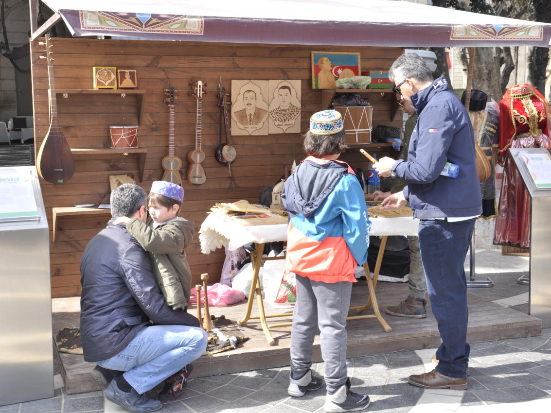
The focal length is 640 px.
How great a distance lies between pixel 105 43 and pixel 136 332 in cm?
279

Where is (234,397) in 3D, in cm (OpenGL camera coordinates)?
(-23, -108, -365)

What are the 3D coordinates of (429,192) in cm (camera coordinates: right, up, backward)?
(86, 8, -355)

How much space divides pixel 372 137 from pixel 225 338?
2911 millimetres

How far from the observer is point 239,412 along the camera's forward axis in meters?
3.44

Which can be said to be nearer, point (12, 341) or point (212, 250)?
point (12, 341)

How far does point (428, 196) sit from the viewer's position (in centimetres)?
356

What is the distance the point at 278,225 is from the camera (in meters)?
4.20

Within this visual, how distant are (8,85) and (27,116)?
128 centimetres

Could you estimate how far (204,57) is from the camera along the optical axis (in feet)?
18.4

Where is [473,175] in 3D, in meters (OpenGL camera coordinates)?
(1.11, 0.17, -3.56)

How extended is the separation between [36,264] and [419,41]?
3.07m

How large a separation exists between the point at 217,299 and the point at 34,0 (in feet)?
8.85

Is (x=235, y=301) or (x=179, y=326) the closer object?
(x=179, y=326)

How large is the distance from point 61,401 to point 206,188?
2.60 m

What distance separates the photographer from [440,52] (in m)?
15.5

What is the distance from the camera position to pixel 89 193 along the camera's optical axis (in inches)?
213

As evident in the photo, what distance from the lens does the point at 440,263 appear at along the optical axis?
357cm

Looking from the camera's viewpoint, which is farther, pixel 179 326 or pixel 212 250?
pixel 212 250

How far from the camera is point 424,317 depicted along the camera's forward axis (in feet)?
15.4

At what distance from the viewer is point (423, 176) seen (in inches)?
135
